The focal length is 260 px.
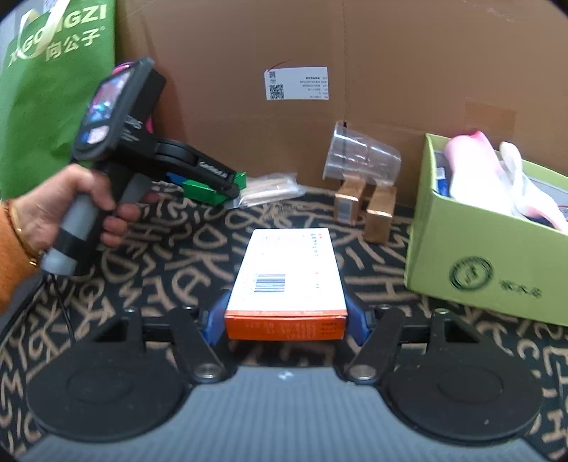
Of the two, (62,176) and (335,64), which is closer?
(62,176)

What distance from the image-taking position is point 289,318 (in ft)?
0.359

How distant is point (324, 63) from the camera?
0.254m

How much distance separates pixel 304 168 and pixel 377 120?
11.6 centimetres

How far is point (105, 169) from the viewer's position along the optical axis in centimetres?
16.7

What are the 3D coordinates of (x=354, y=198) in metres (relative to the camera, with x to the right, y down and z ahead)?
(0.068, -0.033, 0.254)

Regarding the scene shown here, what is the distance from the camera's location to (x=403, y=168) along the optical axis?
28.8 centimetres

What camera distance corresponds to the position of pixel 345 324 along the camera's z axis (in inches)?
4.32

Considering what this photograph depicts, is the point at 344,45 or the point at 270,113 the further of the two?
the point at 270,113

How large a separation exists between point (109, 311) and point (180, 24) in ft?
1.246

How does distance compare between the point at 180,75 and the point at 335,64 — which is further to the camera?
the point at 180,75

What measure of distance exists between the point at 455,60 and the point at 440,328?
0.278 m

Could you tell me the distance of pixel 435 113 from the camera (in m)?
0.237

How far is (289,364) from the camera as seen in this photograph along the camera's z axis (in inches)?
5.83

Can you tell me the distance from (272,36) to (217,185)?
19.7cm

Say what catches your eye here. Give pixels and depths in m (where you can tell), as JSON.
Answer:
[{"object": "open light-green box", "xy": [478, 255], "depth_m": 0.145}, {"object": "patterned mat", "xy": [159, 255], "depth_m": 0.237}, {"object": "green bag", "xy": [53, 89]}, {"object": "clear cup", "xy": [361, 156]}, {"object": "large cardboard box", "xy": [390, 71], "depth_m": 0.232}, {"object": "green box", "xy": [194, 190]}]

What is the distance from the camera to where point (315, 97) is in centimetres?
28.2

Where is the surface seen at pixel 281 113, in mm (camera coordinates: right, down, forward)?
(-4, -149, 309)
